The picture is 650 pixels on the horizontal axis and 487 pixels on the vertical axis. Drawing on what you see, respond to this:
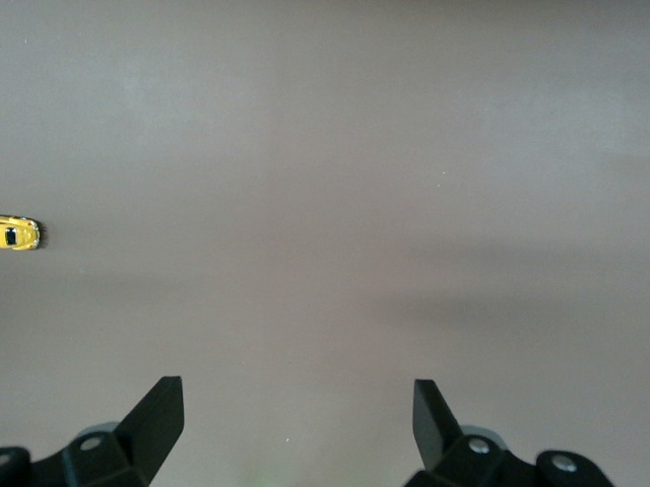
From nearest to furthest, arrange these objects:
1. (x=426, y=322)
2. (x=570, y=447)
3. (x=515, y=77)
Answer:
(x=515, y=77), (x=426, y=322), (x=570, y=447)

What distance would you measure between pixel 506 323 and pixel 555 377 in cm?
12.8

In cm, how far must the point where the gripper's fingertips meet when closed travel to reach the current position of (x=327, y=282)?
42.6

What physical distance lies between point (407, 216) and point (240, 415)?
1.373ft

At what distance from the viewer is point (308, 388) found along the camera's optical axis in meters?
0.629

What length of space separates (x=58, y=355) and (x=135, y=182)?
12.35 inches

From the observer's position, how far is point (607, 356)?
61.0 centimetres

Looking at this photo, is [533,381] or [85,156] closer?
[85,156]

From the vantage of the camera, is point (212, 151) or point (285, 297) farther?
point (285, 297)

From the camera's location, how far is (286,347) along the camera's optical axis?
2.012 ft

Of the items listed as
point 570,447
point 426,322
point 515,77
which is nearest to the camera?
point 515,77

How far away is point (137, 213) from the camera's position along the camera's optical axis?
1.871 feet

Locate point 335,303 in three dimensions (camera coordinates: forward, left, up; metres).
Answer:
(0.597, -0.012, -0.089)

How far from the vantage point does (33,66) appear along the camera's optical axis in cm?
52.9

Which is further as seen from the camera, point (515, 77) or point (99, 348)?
point (99, 348)

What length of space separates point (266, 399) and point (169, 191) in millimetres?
359

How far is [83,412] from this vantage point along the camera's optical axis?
642mm

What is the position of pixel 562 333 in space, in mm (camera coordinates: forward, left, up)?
(604, -364, -137)

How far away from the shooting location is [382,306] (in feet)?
1.962

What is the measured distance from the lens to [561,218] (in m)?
0.566

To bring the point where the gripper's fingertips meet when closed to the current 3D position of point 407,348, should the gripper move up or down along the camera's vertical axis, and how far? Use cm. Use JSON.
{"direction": "down", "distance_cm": 10.2}

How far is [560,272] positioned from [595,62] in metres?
0.293

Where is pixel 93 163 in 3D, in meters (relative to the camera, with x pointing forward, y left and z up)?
(0.556, 0.333, 0.116)

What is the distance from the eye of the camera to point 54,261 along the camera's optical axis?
23.10 inches

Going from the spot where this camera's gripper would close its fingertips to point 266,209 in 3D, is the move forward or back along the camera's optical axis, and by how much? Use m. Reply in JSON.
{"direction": "forward", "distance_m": 0.403}

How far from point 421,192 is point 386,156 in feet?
0.236

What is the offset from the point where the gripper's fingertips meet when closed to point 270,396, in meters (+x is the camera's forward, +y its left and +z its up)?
(0.469, 0.081, -0.184)
